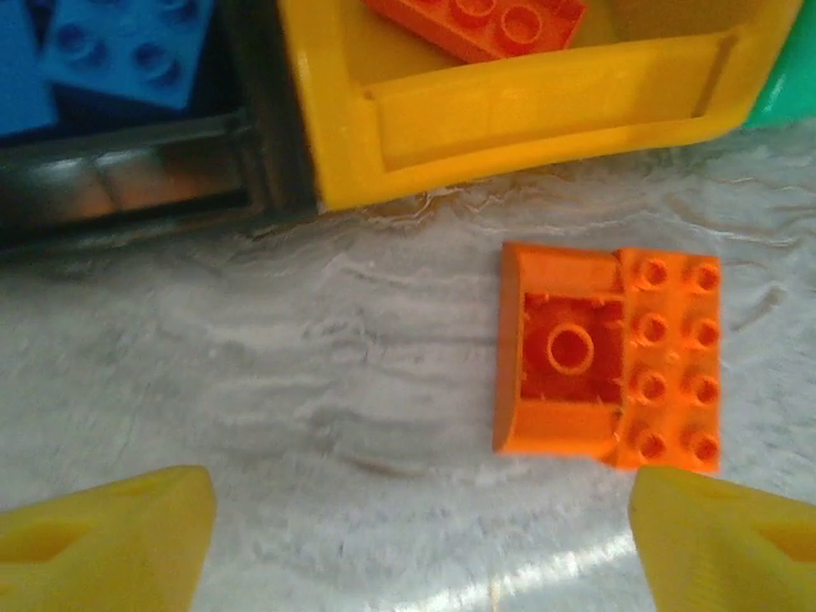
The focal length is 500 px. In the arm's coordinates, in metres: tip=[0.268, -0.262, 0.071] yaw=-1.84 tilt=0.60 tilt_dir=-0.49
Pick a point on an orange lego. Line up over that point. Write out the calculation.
Orange lego: pixel (610, 334)
Going straight down, the gripper lands at: (394, 450)
Error right in the picture ~ 0.058 m
Error up in the picture ~ 0.033 m
Picture right, in the arm's axes = (cos(yaw), sin(yaw)) = (cos(-1.84), sin(-1.84)) = (-0.266, -0.964)
Picture up, in the arm's axes = (-sin(yaw), cos(yaw)) = (0.964, -0.266)
Move = error right * picture right + error up * picture up = 0.058 * (-0.266, -0.964) + 0.033 * (0.964, -0.266) = (0.016, -0.065) m
Goal = tip + move = (0.268, -0.262) + (0.016, -0.065) = (0.284, -0.327) m
Length of the move = sqrt(0.016**2 + (-0.065)**2) = 0.067 m
Lined up already (within 0.02 m)? 0.067 >= 0.02, so no
